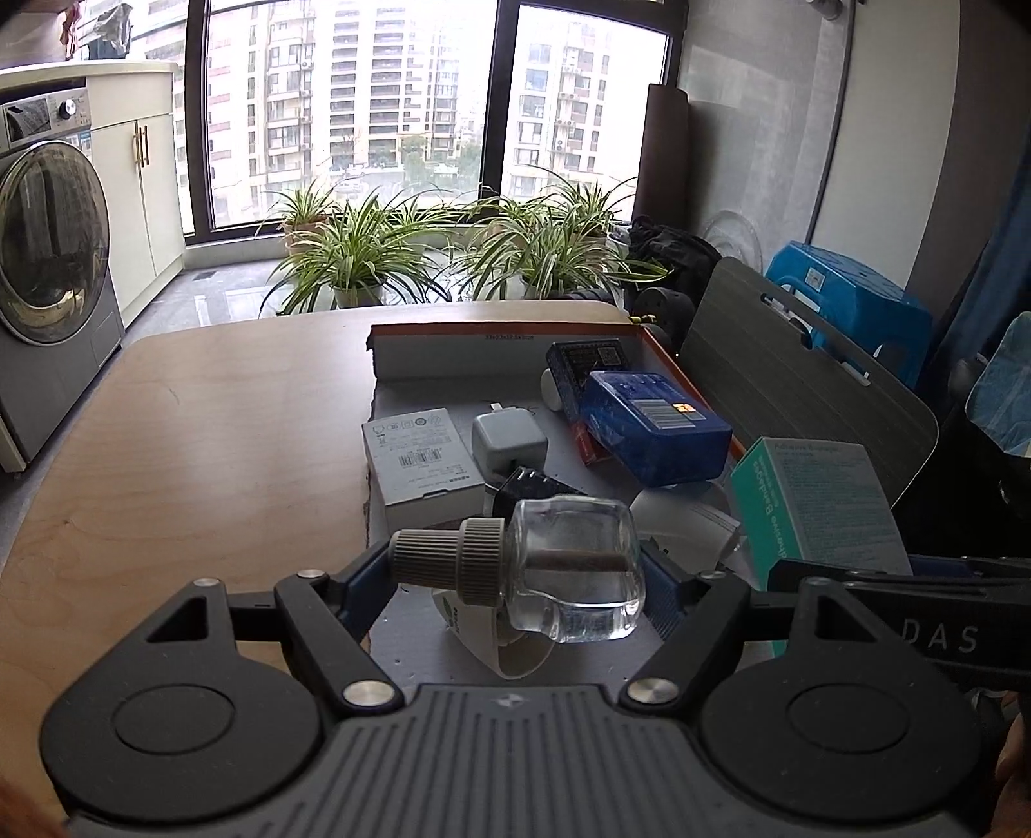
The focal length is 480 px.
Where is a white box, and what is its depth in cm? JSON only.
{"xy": [419, 465], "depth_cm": 27.1}
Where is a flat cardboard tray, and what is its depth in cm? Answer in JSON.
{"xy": [452, 352], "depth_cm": 37.6}
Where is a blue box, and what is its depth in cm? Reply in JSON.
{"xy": [658, 426], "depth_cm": 24.3}
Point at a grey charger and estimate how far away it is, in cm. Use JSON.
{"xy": [510, 442], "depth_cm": 29.0}
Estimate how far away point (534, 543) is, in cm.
12.8
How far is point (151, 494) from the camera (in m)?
0.26
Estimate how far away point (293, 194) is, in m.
1.37
